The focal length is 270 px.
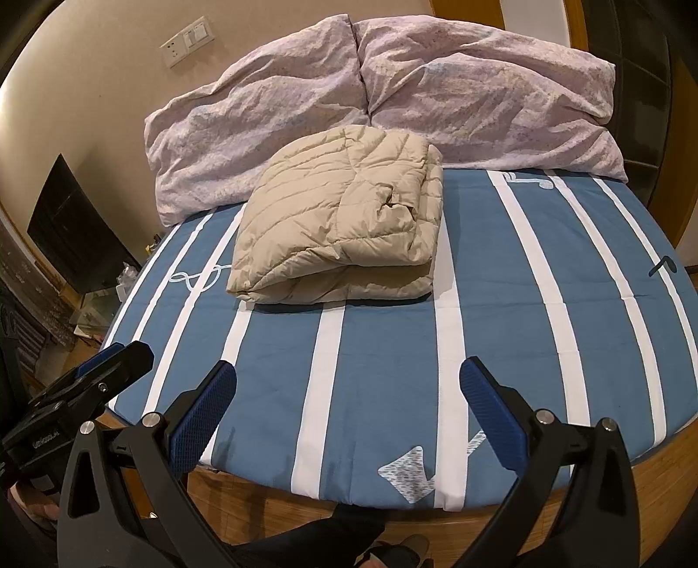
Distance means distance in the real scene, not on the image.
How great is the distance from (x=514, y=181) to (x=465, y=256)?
229 millimetres

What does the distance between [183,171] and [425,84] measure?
59.9 cm

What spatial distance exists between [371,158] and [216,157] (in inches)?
16.28

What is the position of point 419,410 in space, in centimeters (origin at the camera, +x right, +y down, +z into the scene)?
(6.4, 11.4, 21.7)

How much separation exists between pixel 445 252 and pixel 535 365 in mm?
181

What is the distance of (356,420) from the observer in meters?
0.226

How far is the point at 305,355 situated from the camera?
11.26 inches

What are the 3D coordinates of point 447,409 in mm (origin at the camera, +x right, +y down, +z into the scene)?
(89, 112, 210)

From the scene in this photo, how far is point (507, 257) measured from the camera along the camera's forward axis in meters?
0.297

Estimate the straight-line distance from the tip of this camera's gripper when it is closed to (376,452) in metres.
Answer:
0.135

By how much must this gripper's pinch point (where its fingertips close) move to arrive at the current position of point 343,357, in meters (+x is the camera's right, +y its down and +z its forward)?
(-0.007, 0.040, 0.145)

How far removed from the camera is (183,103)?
1.514 feet

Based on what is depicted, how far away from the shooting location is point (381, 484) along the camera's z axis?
7.13 inches

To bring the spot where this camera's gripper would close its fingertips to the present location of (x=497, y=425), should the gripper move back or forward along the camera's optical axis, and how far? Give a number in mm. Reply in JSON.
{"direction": "back", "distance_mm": 59}

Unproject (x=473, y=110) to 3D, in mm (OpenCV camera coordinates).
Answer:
(223, -308, 368)

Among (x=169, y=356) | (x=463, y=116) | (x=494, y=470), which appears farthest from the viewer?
(x=463, y=116)

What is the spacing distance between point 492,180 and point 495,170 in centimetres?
4.1

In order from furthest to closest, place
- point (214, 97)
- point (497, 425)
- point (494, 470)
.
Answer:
point (214, 97) → point (494, 470) → point (497, 425)

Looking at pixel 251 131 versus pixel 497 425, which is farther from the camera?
pixel 251 131

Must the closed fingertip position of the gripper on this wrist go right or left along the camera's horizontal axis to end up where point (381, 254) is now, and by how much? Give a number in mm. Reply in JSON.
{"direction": "right", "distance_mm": 30}

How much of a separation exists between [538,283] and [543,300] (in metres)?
0.025

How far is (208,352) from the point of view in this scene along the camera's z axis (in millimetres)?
323

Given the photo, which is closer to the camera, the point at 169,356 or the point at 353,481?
the point at 353,481

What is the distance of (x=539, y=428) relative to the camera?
56mm

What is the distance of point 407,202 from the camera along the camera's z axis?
280mm

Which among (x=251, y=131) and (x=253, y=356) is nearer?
(x=253, y=356)

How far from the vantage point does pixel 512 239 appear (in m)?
0.312
